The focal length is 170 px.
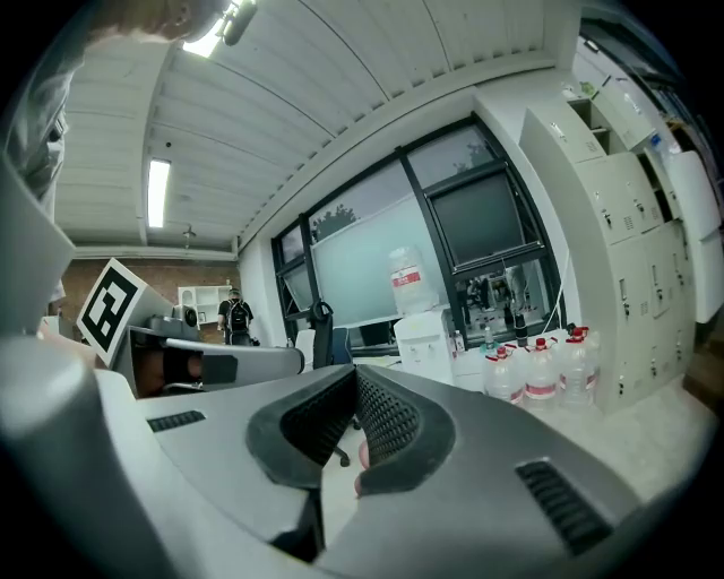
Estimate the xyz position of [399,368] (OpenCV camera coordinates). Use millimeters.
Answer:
(362, 752, 1409)

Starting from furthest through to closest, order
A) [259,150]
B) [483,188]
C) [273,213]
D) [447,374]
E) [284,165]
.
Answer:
[273,213]
[284,165]
[259,150]
[483,188]
[447,374]

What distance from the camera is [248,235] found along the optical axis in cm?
287.6

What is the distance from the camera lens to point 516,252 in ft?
3.625

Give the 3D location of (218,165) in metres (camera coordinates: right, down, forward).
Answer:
(-1.626, -1.370, 1.408)

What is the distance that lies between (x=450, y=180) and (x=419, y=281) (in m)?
1.118

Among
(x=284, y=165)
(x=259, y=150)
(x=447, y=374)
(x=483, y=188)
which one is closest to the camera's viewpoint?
(x=447, y=374)

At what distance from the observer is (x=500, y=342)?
3.983ft

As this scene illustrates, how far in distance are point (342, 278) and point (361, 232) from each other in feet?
2.085

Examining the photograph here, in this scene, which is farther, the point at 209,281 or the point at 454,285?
the point at 209,281

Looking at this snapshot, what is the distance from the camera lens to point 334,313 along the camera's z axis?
7.516 feet

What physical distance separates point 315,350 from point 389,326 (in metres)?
1.179

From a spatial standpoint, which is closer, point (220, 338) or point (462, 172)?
point (462, 172)

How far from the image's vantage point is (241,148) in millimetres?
1349

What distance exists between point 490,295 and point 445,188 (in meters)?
1.108

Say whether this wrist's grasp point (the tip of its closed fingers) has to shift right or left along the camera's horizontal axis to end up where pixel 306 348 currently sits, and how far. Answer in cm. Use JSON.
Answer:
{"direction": "left", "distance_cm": 61.6}

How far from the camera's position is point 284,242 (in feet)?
9.841

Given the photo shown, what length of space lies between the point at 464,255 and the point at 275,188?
2.576 m

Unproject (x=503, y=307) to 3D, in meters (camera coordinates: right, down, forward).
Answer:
(1.387, 0.225, 1.345)

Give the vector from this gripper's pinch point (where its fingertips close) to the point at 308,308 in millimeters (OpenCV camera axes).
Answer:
(-814, 344, 2577)

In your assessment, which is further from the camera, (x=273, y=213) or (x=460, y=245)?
(x=273, y=213)

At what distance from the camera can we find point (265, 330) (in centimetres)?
268.2

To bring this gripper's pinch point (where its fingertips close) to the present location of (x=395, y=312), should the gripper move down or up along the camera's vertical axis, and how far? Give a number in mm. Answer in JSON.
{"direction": "down", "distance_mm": 263}

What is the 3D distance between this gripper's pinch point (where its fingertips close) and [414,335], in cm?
98.3

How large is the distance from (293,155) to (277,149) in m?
0.215

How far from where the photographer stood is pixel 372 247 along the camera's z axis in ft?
6.382

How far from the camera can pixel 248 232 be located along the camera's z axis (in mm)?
2860
